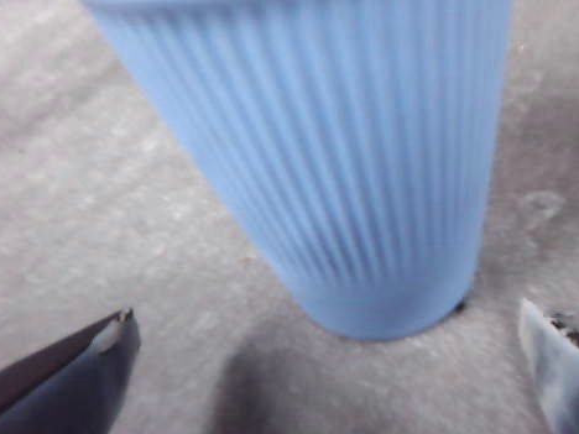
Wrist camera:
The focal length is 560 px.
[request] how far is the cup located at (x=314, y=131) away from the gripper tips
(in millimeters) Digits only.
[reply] 60
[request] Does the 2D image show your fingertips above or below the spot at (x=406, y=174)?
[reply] below
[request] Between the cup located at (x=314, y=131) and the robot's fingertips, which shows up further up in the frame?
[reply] the cup located at (x=314, y=131)
